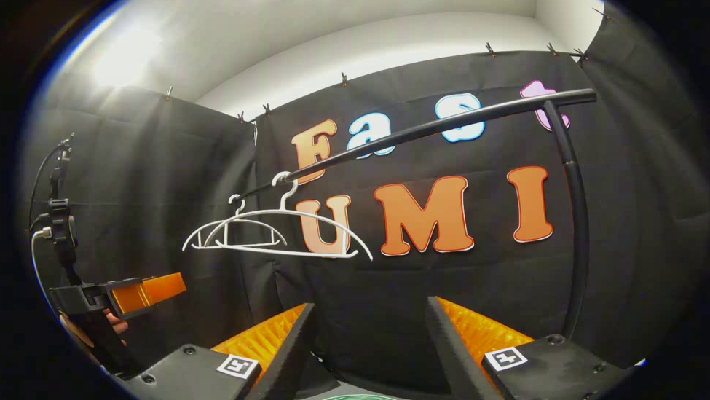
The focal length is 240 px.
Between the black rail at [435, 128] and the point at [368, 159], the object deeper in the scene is the point at [368, 159].
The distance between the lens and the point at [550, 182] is 63.1 cm.
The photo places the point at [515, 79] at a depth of 71.7 cm.
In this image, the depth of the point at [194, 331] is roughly 73.0 cm.
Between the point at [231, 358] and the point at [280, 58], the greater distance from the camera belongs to the point at [280, 58].
